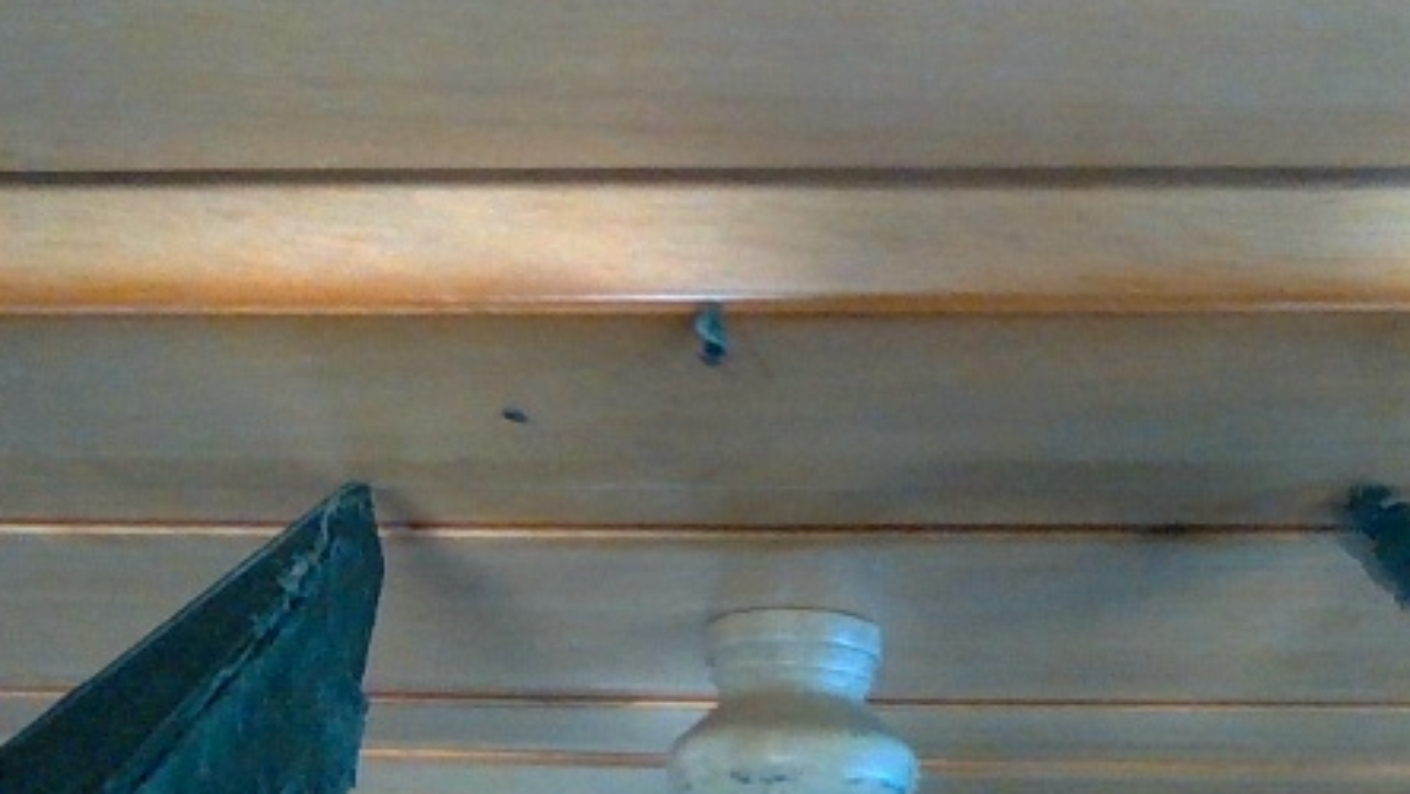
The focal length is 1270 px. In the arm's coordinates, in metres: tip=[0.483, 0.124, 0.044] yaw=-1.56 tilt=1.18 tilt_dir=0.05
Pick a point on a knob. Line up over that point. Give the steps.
Knob: pixel (795, 754)
Where the gripper would land: (869, 514)
Offset right in the picture: about -0.007 m
Offset up in the picture: about -0.012 m
Picture right, in the arm's axes = (cos(yaw), sin(yaw)) = (cos(-1.56), sin(-1.56)) = (0.011, -1.000)
Picture up, in the arm's axes = (-sin(yaw), cos(yaw)) = (1.000, 0.011)
Move = offset right * picture right + offset up * picture up = -0.007 * (0.011, -1.000) + (-0.012) * (1.000, 0.011) = (-0.012, 0.007) m
New position = tip + move = (0.483, 0.124) + (-0.012, 0.007) = (0.471, 0.131) m
Length of the move = sqrt((-0.012)^2 + 0.007^2) = 0.014 m
Lined up before moving (within 0.02 m)? 0.014 < 0.02, so yes
